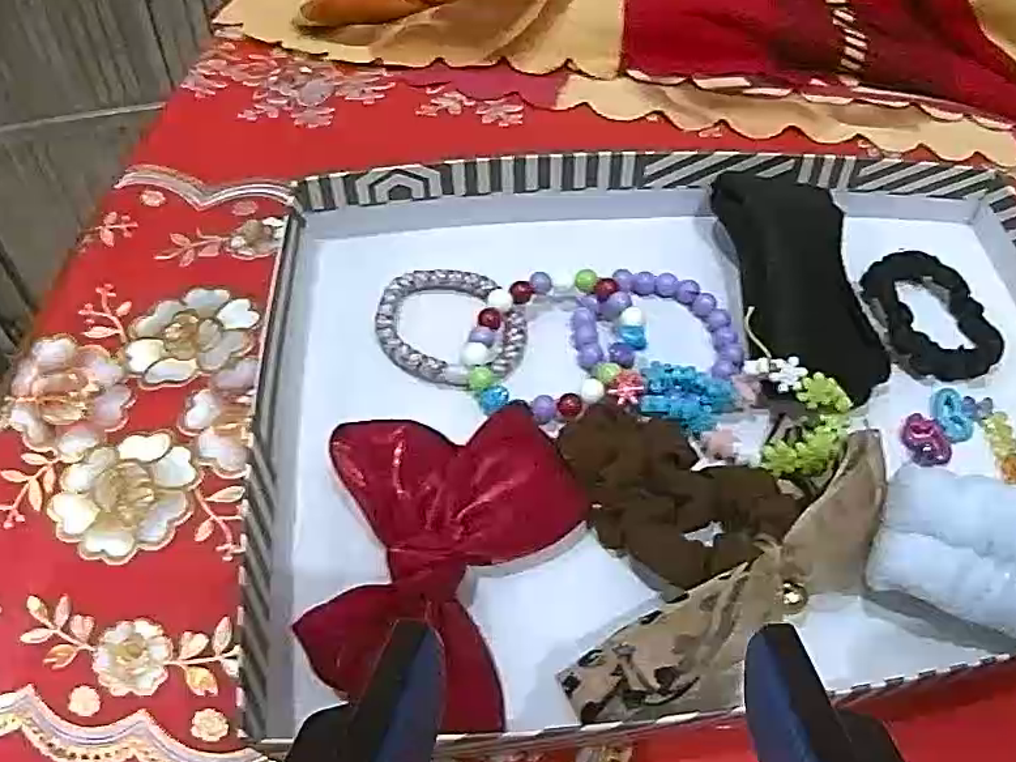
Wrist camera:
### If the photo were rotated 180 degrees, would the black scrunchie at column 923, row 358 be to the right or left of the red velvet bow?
Left.

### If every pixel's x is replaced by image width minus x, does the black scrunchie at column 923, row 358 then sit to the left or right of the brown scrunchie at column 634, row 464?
Left.

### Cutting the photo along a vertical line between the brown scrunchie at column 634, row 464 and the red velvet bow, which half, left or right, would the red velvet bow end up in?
Left.

